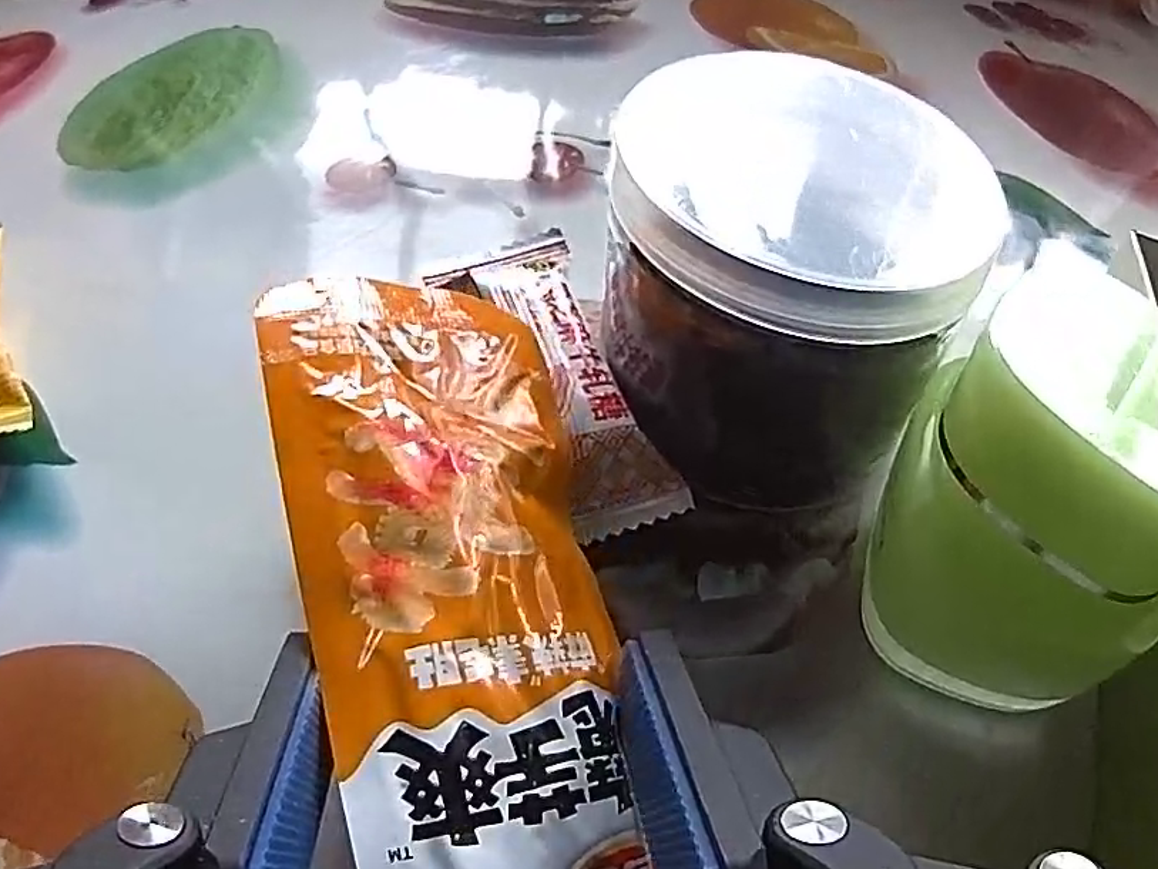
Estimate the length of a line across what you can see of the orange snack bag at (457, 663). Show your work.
True span ~ 4.0 cm
Endpoints: (324, 691), (612, 632)
Apparent span = sqrt((612 - 324)**2 + (691 - 632)**2) = 294 px
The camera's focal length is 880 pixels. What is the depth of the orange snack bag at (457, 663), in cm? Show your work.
Depth = focal length * true span / apparent span = 880 * 4.0 / 294 = 12.0 cm
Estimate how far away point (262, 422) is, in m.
0.18
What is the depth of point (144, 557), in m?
0.16
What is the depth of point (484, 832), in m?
0.10
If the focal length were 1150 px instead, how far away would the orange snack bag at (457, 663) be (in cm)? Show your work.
Depth = focal length * true span / apparent span = 1150 * 4.0 / 294 = 15.6 cm
